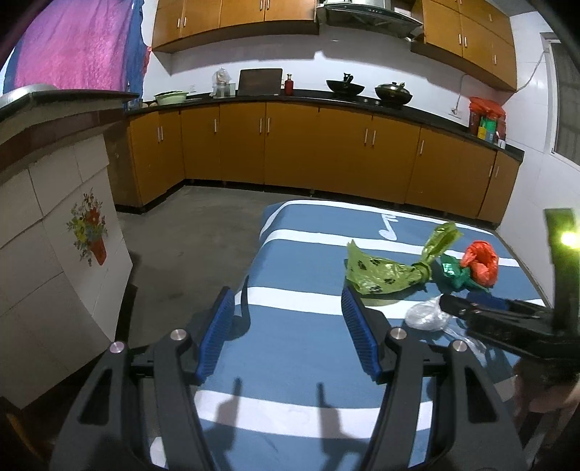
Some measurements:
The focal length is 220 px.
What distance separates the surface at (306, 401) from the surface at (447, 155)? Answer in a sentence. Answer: That's roughly 180.1 centimeters.
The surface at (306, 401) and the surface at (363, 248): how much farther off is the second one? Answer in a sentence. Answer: Depth difference is 18.2 centimeters.
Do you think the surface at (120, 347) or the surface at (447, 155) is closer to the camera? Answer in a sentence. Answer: The closer one is the surface at (120, 347).
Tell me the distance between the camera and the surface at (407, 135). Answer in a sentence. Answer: Its depth is about 128.7 centimeters.
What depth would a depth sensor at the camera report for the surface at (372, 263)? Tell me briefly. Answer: Looks like 27.0 centimeters.
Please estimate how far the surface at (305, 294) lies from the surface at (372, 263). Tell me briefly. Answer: Close to 9.7 centimeters.
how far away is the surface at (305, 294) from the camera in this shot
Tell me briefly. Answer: Maybe 24.0 centimeters.
